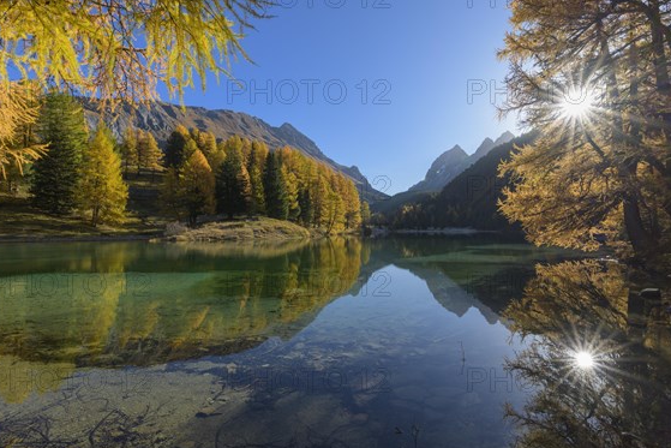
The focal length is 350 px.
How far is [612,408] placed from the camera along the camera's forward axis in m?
4.75

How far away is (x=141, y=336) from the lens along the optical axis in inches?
357

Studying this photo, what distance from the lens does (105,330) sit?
9.59m

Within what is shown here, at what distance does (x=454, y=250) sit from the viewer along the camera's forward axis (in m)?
38.5

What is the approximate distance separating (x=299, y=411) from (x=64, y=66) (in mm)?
5754

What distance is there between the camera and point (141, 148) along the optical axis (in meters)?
79.8

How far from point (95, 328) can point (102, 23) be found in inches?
331

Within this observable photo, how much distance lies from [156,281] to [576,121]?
1983 centimetres

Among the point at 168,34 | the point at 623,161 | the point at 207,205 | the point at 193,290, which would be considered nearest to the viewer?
the point at 168,34

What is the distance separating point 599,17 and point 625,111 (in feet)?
11.4

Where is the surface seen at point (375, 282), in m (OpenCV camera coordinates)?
(2.02, 2.97, 17.68)

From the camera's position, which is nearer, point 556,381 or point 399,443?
point 399,443

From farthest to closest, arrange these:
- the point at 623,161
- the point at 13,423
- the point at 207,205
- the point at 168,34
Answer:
the point at 207,205 > the point at 623,161 > the point at 13,423 > the point at 168,34

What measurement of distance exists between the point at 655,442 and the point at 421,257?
88.6 feet

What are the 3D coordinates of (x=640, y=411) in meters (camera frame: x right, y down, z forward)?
(4.09, 2.51, 4.61)

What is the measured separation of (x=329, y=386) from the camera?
627cm

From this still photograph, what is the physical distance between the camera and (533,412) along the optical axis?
16.3ft

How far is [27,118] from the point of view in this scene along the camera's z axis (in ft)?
19.2

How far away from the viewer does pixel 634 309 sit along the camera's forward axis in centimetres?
936

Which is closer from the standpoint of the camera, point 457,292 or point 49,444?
point 49,444

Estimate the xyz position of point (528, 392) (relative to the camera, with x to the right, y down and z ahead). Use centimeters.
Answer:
(314, 272, 562)

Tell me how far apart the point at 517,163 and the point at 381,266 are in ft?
41.0

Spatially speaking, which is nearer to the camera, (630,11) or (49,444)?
(49,444)
